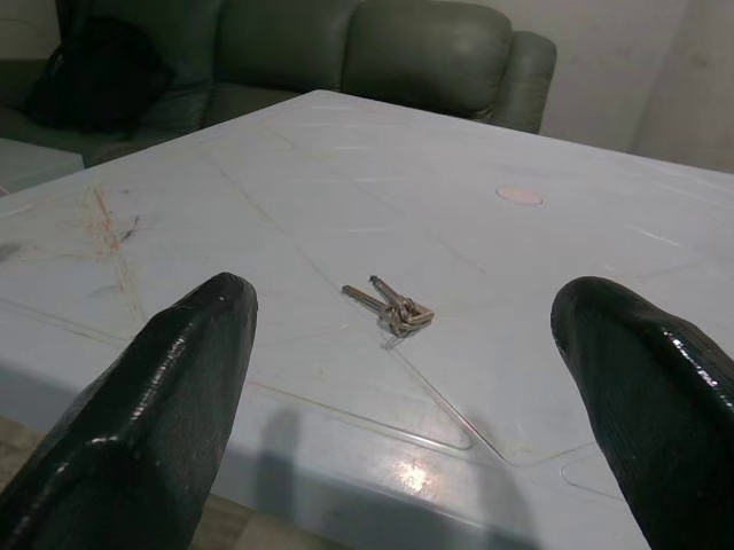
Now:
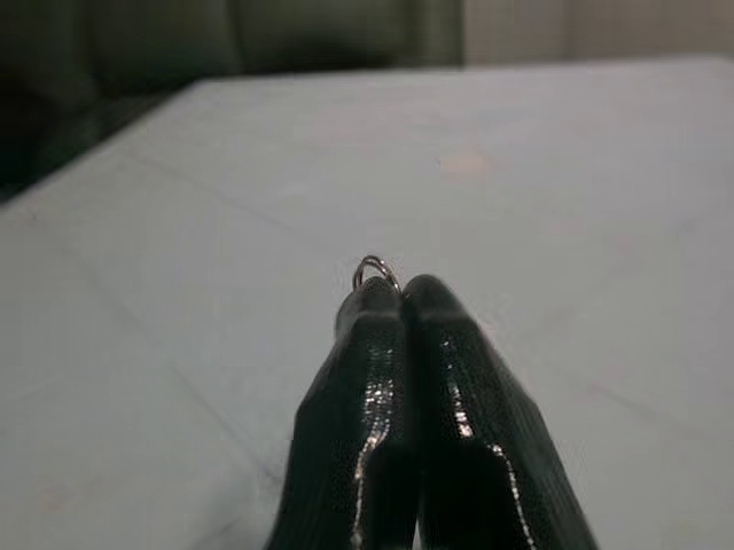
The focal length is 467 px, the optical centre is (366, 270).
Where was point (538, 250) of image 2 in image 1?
[559, 257]
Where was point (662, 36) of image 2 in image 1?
[722, 154]
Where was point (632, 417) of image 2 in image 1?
hidden
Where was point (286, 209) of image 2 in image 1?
[384, 189]
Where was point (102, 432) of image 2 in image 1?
[266, 269]
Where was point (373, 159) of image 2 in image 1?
[452, 176]
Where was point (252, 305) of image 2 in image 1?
[358, 235]
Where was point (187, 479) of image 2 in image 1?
[318, 300]
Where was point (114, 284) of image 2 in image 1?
[263, 201]
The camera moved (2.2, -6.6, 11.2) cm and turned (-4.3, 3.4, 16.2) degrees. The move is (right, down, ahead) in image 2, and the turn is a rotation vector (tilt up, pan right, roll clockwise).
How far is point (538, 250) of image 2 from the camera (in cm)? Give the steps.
Match in image 1: (559, 257)
Lens distortion: small
With the camera's turn undone = (559, 257) rotated by (4.3, -3.4, -16.2) degrees = (513, 174)
Shift in y = 174 - 250 = -76 px
Pixels from centre = 174 - 270 = -96 px
Depth = (focal length * move down - pixels from centre * move ahead) / shift = (467 * (-6.6) - (-96) * 11.2) / (-76) = (-3082.2 - (-1075.2)) / (-76) = -2007 / (-76) = 26.4 cm
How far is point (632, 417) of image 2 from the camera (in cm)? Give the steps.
Match in image 1: hidden, so can't triangulate
Estimated depth ≈ 16.9 cm
